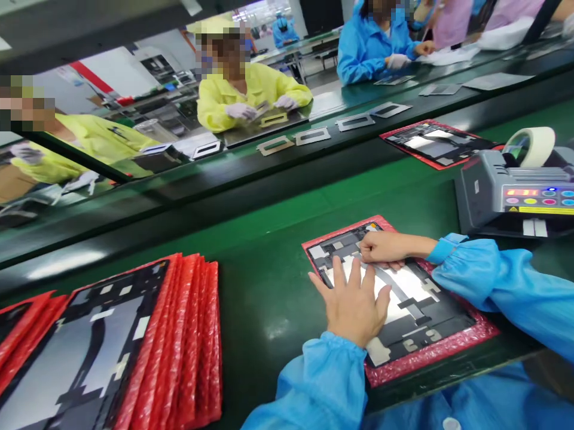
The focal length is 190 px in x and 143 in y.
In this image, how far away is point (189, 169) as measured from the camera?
0.94 metres

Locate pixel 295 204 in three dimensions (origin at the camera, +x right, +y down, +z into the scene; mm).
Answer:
(28, -39, 528)

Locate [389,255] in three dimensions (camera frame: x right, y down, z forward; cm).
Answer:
(14.6, 7.6, 24.2)

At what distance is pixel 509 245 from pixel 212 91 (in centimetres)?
133.0

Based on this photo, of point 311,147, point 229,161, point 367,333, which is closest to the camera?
point 367,333

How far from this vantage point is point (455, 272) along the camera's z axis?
189 mm

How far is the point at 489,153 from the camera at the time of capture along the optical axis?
0.803 ft

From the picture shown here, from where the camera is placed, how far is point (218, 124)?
956 mm

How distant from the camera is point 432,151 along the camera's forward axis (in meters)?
0.45

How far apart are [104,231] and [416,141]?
3.654 feet

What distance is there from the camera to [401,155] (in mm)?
484

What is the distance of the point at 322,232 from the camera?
0.41 meters

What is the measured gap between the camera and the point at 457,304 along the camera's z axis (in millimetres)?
226

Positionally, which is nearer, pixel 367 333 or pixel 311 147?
pixel 367 333

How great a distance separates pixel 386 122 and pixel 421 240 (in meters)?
0.65

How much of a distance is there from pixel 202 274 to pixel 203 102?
109.9 cm

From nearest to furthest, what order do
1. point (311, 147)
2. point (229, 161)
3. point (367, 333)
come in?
point (367, 333)
point (311, 147)
point (229, 161)

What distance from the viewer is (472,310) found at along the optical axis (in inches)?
8.50

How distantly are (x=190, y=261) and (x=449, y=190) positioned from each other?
563 mm

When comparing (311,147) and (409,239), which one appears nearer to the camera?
(409,239)

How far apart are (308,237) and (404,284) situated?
219mm

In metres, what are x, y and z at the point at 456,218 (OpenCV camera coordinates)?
(0.330, 0.010, 0.309)
